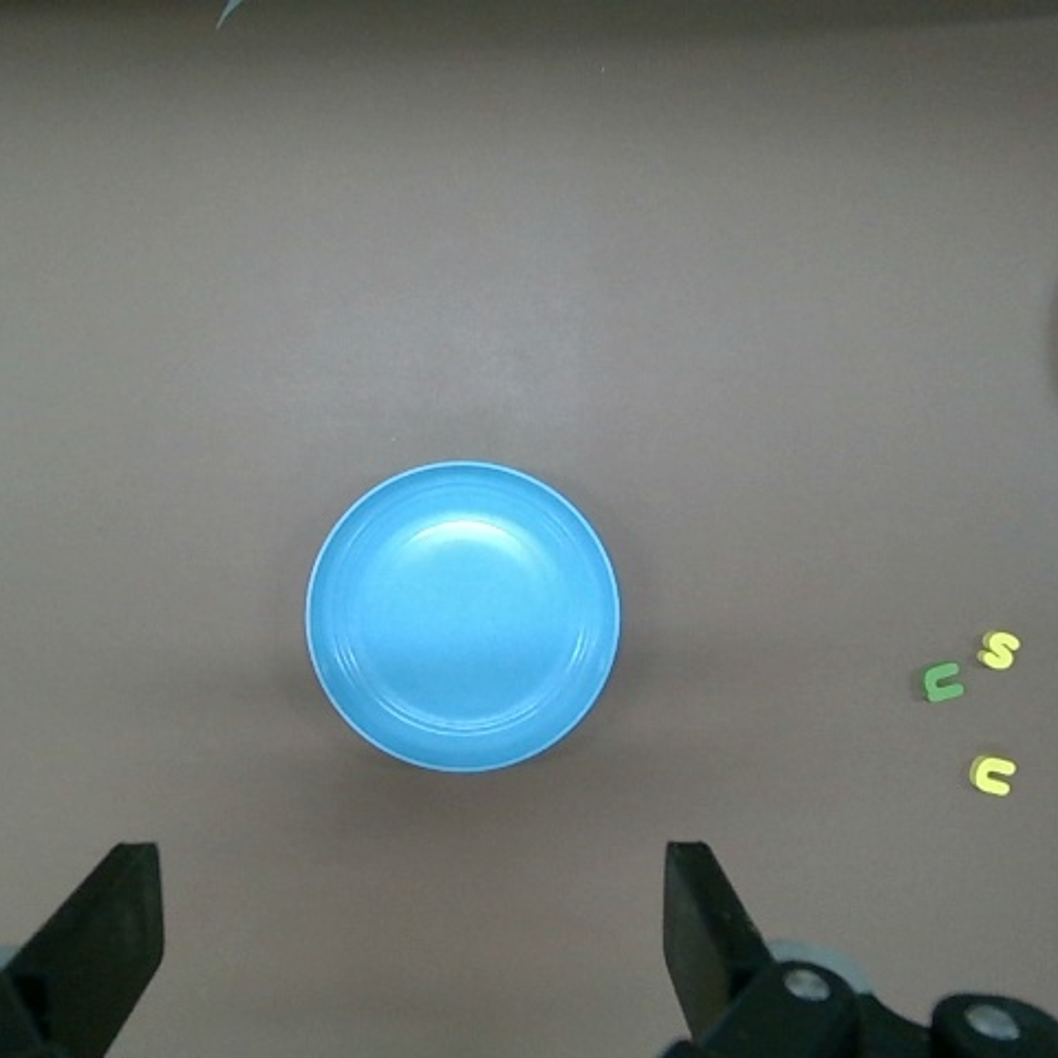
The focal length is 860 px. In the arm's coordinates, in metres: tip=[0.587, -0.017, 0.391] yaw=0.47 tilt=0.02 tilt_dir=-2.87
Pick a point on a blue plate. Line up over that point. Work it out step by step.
Blue plate: at (459, 596)
Spot straight below the gripper: (464, 583)
Gap right in the picture: about -0.004 m
Gap up in the picture: about -0.008 m
Picture right, in the arm's axes = (cos(yaw), sin(yaw)) = (cos(0.47), sin(0.47)) = (0.892, 0.453)
Picture up, in the arm's axes = (-sin(yaw), cos(yaw)) = (-0.453, 0.892)
Move = gap right * picture right + gap up * picture up = -0.004 * (0.892, 0.453) + (-0.008) * (-0.453, 0.892) = (0.000, -0.009) m
New position = tip + move = (0.587, -0.017) + (0.000, -0.009) = (0.587, -0.026) m
Length of the move = sqrt(0.000^2 + (-0.009)^2) = 0.009 m
Lined up before moving (within 0.02 m)? 0.009 < 0.02, so yes
